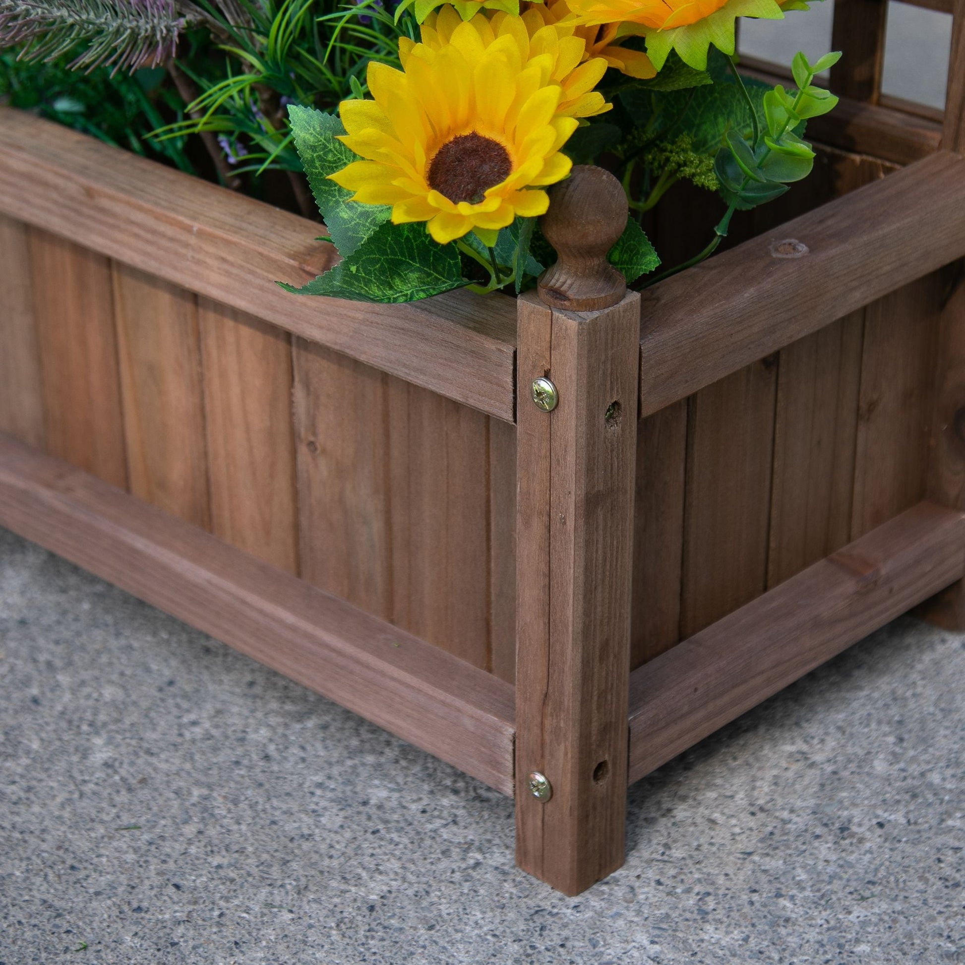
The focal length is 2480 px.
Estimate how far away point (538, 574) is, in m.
1.068
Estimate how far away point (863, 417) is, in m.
1.225
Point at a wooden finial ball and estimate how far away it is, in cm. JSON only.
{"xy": [583, 241], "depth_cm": 98.8}
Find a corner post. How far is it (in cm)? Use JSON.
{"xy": [573, 544], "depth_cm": 104.3}
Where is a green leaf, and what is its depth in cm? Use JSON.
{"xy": [391, 269], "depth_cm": 103.0}
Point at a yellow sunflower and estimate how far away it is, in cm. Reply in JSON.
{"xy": [468, 125], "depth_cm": 99.8}
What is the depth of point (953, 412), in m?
1.273
